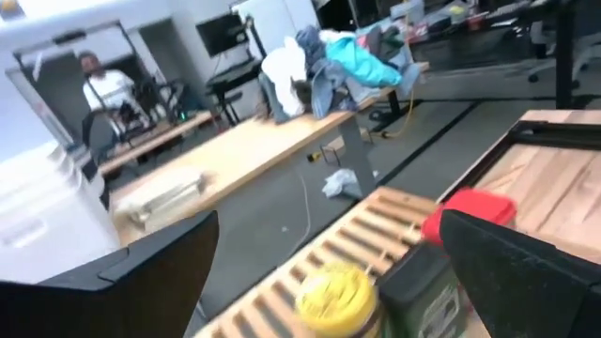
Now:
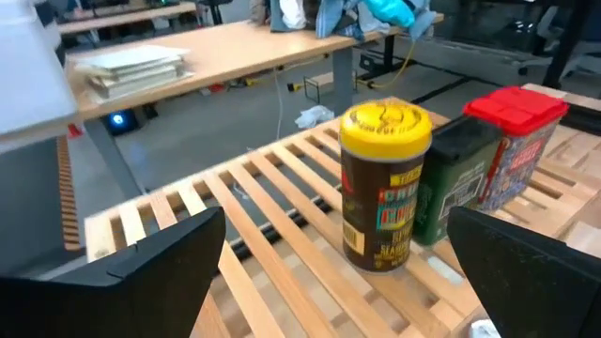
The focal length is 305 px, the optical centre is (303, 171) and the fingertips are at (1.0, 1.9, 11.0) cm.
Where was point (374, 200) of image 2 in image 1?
out of view
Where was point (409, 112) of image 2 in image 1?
[349, 280]
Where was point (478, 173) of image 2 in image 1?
[448, 295]
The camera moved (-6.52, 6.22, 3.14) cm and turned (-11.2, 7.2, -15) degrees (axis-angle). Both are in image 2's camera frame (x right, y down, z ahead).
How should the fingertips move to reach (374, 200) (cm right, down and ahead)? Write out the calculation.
Match in image 1: out of view, so can't triangulate
Estimated depth ≈ 17.1 cm
Right of the camera = (x − centre x) × depth / focal length = (374 − 303) × 17.1 / 305 = 4.0 cm
Down from the camera = (y − centre y) × depth / focal length = (200 − 171) × 17.1 / 305 = 1.6 cm
From the fingertips = (right, down, depth) − fingertips = (4.0, 1.6, 17.1) − (1.0, 1.9, 11.0) = (3.0, -0.3, 6.1) cm
Between the fingers? no
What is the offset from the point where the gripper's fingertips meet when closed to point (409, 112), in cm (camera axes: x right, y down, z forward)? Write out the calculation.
Match in image 1: (349, 280)
Lens distortion: small
Without the rotation = (349, 280) rotated by (11.2, -7.2, 15) degrees = (289, 219)
Disparity in x = 289 − 409 = -120 px
Pixels from centre = 289 − 303 = -14 px
Depth = (focal length × move right − pixels from centre × move ahead) / disparity = (305 × (-6.52) − (-14) × 3.14) / (-120) = (-1988.6 − (-43.96)) / (-120) = -1944.64 / (-120) = 16.2 cm
Right of the camera = (x − centre x) × depth / focal length = (409 − 303) × 16.2 / 305 = 5.6 cm
Down from the camera = (y − centre y) × depth / focal length = (112 − 171) × 16.2 / 305 = -3.1 cm
From the fingertips = (right, down, depth) − fingertips = (5.6, -3.1, 16.2) − (1.0, 1.9, 11.0) = (4.6, -5.0, 5.2) cm
Between the fingers? no
